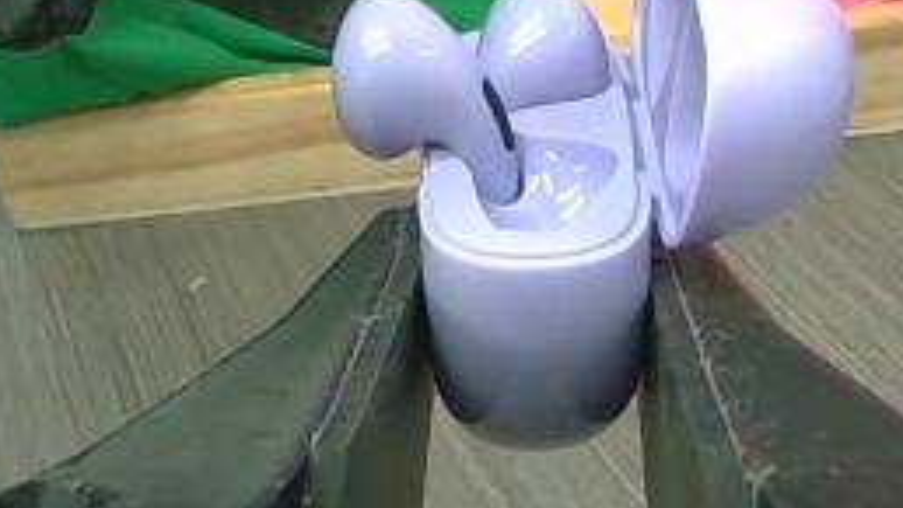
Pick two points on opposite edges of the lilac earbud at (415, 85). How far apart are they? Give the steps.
Actual span ≈ 1.6 cm
Edge pixels: (333, 54), (506, 120)
Span in pixels = √((506 − 333)² + (120 − 54)²) = 185 px
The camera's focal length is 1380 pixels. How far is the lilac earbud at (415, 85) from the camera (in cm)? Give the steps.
Depth = focal length × actual span ÷ span in pixels = 1380 × 1.6 ÷ 185 = 11.9 cm
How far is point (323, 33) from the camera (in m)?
0.142
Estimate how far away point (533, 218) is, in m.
0.116
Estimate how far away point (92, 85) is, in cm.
51.0
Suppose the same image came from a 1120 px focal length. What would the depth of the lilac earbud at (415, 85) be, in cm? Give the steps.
Depth = focal length × actual span ÷ span in pixels = 1120 × 1.6 ÷ 185 = 9.7 cm
